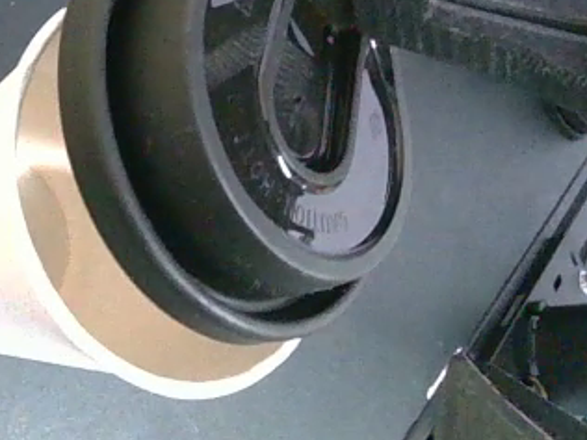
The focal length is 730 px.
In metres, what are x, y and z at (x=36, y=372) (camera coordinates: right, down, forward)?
(-0.084, 0.050, 0.233)

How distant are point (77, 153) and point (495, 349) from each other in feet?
1.197

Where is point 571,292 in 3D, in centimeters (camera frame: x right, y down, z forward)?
(18.0, 4.6, 51.5)

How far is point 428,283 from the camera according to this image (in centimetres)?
41.1

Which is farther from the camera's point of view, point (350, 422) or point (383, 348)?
point (383, 348)

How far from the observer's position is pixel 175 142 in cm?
11.2

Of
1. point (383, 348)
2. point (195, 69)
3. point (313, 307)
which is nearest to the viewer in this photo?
point (195, 69)

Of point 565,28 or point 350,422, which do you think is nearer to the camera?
point 565,28

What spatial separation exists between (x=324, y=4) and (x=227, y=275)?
0.206 ft

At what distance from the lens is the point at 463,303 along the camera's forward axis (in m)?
0.434

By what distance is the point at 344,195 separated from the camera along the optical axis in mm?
143

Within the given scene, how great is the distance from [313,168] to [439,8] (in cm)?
4.0

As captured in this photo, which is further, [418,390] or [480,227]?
[480,227]

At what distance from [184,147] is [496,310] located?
1.240 ft

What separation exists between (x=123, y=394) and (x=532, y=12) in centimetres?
18.3

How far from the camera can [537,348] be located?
0.441 metres

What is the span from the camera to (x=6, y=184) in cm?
12.0

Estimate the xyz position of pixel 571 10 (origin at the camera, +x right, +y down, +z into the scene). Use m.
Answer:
(0.056, -0.043, 0.155)

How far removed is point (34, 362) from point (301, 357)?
129 mm

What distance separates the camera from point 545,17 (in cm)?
15.2

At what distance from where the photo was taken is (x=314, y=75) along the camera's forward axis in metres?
0.146

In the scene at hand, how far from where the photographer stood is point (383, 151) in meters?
0.158

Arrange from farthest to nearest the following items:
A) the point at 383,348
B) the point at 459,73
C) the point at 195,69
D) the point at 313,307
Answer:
the point at 459,73 → the point at 383,348 → the point at 313,307 → the point at 195,69
